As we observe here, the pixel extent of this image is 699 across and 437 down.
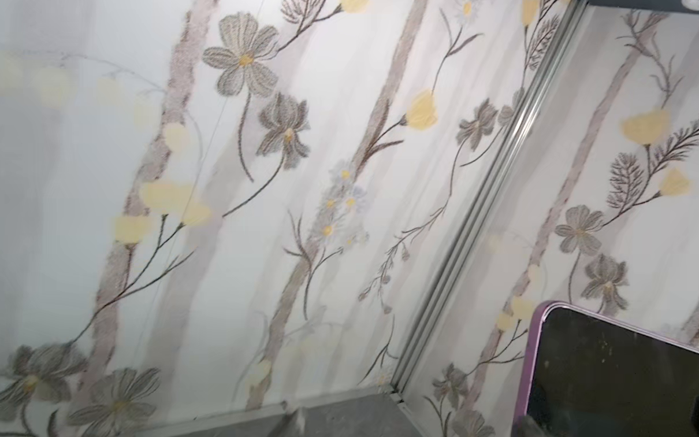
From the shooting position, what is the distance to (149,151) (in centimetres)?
49.4

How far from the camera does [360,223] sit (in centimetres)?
73.1

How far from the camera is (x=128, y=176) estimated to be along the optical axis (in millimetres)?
494

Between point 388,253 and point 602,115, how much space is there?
1.687 ft

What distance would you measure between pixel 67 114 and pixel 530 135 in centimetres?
80.8

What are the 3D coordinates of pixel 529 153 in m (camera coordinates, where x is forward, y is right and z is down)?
(0.827, 0.412, -0.139)

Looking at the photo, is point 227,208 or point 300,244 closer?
point 227,208

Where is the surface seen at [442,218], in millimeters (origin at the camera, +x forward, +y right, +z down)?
(859, 217, -1)

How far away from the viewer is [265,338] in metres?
0.707

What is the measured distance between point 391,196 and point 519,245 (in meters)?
0.314

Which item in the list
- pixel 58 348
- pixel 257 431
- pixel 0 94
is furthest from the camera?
pixel 257 431

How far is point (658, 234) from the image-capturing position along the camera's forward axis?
621 mm

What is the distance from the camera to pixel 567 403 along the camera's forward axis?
16.6cm

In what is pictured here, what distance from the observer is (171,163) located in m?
0.514

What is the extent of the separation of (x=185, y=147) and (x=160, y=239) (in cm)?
12.0

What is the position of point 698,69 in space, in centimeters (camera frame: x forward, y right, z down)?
(60.9, 63.1, -25.3)

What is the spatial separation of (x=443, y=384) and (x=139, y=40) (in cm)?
83.8

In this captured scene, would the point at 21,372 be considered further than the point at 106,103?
Yes

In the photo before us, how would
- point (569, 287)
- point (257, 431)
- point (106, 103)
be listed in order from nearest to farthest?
point (106, 103) < point (257, 431) < point (569, 287)

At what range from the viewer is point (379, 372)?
0.948 metres

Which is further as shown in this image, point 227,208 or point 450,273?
point 450,273

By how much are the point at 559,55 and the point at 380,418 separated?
82.9cm

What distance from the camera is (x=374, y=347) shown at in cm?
90.0
